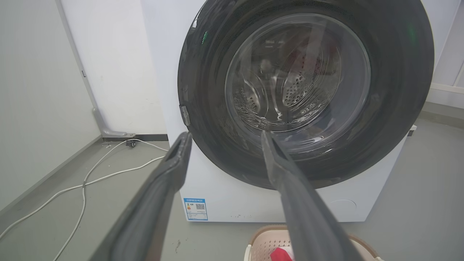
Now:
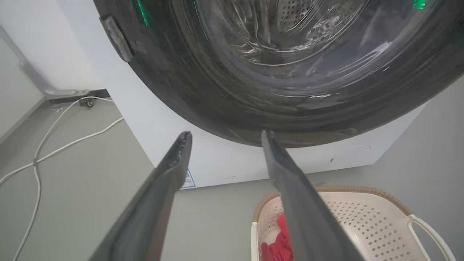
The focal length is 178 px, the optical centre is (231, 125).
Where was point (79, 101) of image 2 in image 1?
[126, 142]
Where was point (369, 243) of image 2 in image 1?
out of view
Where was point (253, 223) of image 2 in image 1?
[248, 245]
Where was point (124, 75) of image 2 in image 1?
[180, 131]
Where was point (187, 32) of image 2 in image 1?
[218, 114]
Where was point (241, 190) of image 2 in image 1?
[245, 230]
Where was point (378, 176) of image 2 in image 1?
[370, 233]
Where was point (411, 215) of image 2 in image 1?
[378, 257]
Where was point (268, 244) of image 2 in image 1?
out of view
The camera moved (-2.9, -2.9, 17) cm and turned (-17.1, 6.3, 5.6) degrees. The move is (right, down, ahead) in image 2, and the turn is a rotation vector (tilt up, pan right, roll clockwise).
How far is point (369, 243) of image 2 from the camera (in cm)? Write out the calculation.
Same point in image 1: out of view, so can't triangulate
Estimated depth ≈ 39.3 cm
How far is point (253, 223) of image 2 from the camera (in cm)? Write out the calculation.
Same point in image 1: (248, 245)
Lens distortion: small
Corrected for the turn = (248, 245) rotated by (17.1, -6.3, -5.6) degrees = (235, 178)
Shift in y = 178 - 223 = -45 px
Pixels from centre = 178 - 125 = 53 px
Depth = (focal length · move down - pixels from centre · move ahead) / shift = (178 · (-2.9) - 53 · 17) / (-45) = (-516.2 - 901) / (-45) = -1417.2 / (-45) = 31.5 cm
